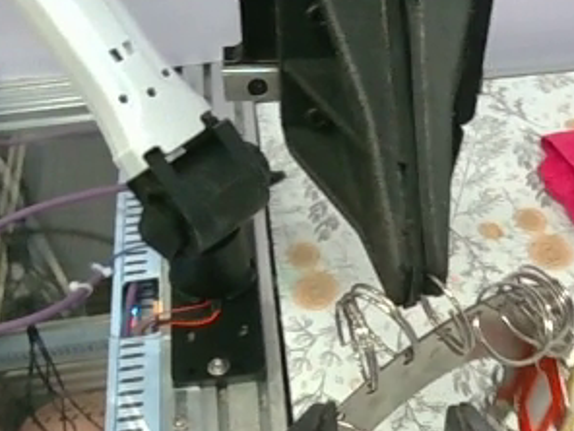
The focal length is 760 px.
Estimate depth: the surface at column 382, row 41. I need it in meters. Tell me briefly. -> It's 0.176 metres away.
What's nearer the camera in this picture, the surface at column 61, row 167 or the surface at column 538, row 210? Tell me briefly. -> The surface at column 538, row 210 is in front.
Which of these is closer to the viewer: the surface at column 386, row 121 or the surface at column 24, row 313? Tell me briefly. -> That's the surface at column 386, row 121.
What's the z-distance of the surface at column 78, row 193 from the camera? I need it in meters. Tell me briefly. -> The camera is 0.724 metres from the surface at column 78, row 193.
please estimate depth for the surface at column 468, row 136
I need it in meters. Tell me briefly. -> Looks like 0.737 metres.
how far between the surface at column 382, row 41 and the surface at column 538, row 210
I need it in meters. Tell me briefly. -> Around 0.524 metres.
